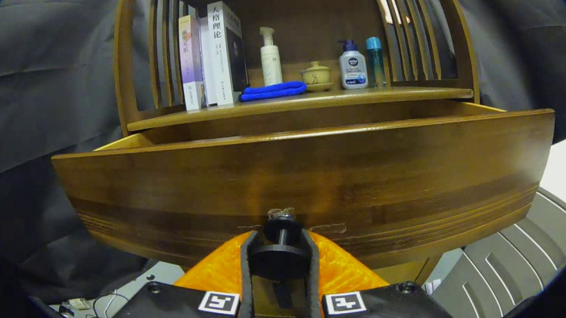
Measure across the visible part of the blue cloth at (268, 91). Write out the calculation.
Actual size ~ 13.7 cm
Edges: (241, 95), (306, 86)
Size in pixels = sqrt((306 - 241)**2 + (95 - 86)**2) = 66 px
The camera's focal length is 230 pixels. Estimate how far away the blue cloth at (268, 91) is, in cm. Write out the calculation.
Depth = focal length * actual size / size in pixels = 230 * 13.7 / 66 = 47.7 cm
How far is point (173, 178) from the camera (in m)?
0.142
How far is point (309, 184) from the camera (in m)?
0.135
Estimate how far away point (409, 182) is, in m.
0.130
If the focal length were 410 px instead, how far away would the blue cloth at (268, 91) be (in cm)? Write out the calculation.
Depth = focal length * actual size / size in pixels = 410 * 13.7 / 66 = 85.1 cm
